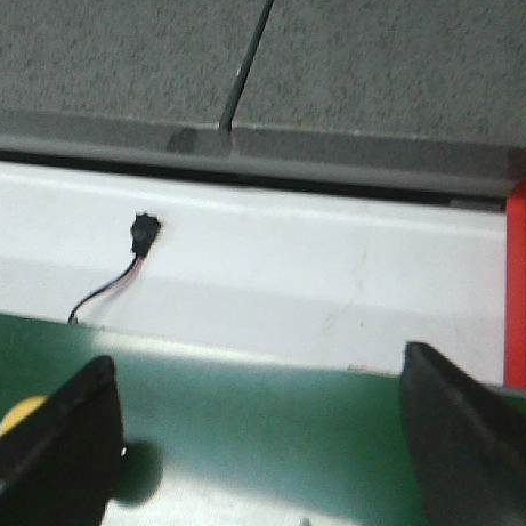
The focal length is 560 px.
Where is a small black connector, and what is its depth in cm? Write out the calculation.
Position in the image: (146, 226)
Edges: (134, 252), (151, 215)
Apparent size = √((151 − 134)² + (252 − 215)²) = 41 px
Actual size ≈ 3.5 cm
Distance from the camera = focal length × actual size / apparent size = 560 × 3.5 / 41 = 47.8 cm
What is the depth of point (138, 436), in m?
0.332
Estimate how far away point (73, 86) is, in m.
0.467
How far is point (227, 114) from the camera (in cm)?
42.4
